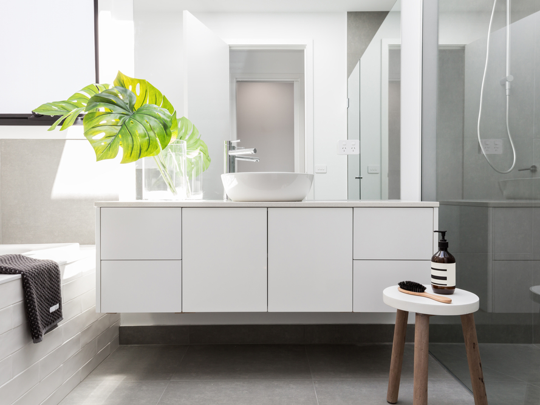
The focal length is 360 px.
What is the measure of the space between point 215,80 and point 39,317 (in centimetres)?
136

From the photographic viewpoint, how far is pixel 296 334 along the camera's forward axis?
6.67 ft

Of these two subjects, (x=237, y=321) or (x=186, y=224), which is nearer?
(x=186, y=224)

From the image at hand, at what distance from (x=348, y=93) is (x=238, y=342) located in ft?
4.89

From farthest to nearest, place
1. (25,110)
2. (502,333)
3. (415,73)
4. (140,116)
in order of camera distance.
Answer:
1. (25,110)
2. (415,73)
3. (140,116)
4. (502,333)

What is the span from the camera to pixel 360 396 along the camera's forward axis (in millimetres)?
1476

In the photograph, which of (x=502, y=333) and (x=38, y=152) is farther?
(x=38, y=152)

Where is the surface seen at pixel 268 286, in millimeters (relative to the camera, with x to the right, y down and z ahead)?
(-8, 351, 1513)

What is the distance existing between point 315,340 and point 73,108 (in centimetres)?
170

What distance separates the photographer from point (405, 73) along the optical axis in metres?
1.90

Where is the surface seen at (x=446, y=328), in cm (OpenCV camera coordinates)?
(81, 58, 167)

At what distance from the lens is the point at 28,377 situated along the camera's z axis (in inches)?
49.4

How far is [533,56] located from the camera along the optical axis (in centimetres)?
110

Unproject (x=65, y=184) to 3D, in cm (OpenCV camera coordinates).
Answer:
(-114, -10, 203)

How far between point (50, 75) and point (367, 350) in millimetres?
2371

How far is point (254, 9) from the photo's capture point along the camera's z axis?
1954mm

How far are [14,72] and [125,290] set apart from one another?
1.56 m

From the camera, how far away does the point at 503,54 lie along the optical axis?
124 cm

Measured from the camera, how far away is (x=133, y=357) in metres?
1.86

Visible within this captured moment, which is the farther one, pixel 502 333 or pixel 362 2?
pixel 362 2

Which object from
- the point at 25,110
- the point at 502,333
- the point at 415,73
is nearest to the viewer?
the point at 502,333

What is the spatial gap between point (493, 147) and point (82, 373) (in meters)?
1.93

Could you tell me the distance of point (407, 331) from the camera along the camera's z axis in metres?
1.98
